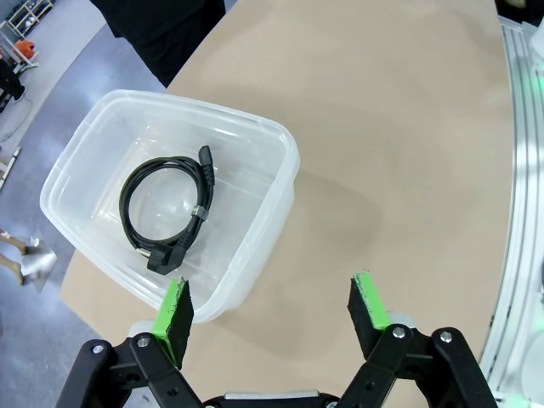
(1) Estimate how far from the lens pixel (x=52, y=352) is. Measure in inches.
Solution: roughly 54.0 inches
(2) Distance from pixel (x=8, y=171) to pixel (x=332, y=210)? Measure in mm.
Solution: roughly 3122 millimetres
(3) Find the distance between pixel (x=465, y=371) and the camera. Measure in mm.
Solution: roughly 72 millimetres
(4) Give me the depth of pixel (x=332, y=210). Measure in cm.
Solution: roughly 37.4 centimetres
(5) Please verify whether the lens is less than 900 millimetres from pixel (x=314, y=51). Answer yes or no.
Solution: yes
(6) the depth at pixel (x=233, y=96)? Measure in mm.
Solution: roughly 485 millimetres
